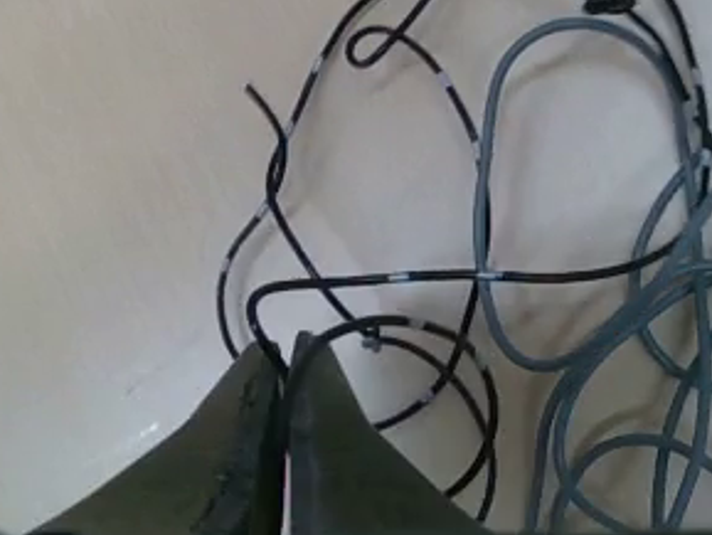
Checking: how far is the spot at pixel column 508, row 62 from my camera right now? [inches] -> approximately 7 inches
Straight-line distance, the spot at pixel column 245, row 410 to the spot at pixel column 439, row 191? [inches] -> approximately 3 inches
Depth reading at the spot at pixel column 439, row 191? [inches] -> approximately 7 inches
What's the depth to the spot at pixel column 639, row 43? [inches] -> approximately 6 inches
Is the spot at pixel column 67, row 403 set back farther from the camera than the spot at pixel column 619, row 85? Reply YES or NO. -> YES
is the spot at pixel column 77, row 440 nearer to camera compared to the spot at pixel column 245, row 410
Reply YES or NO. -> NO
